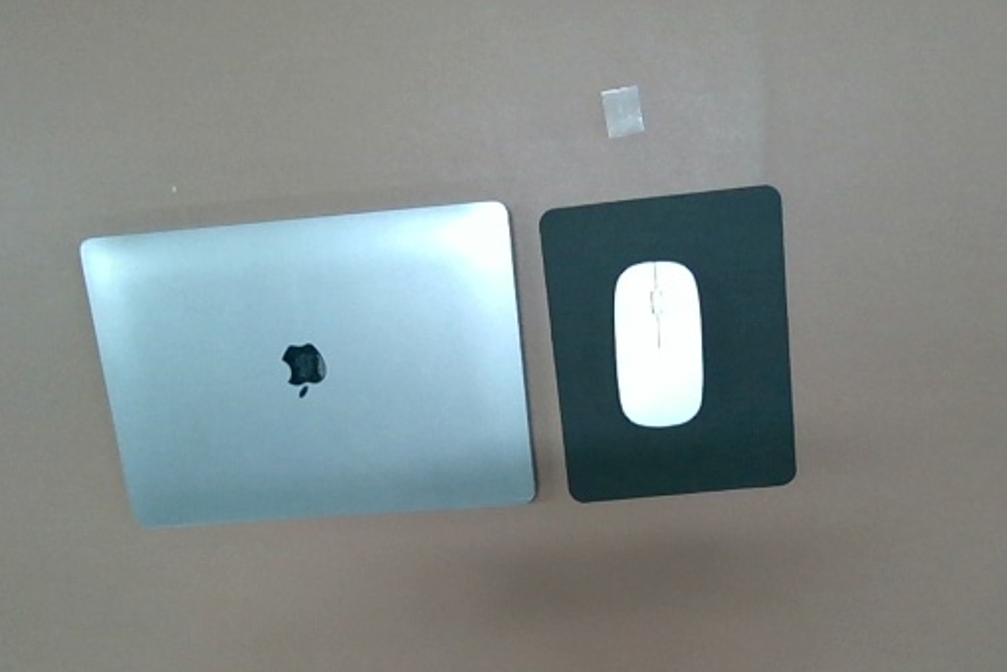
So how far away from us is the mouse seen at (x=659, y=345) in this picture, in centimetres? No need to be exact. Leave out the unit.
54
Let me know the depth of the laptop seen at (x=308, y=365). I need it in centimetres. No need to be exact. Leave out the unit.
54
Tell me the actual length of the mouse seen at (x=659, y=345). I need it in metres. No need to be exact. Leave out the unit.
0.11
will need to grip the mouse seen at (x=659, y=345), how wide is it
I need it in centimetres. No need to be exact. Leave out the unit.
6
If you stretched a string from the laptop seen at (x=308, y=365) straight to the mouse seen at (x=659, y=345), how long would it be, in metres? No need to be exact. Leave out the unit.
0.25
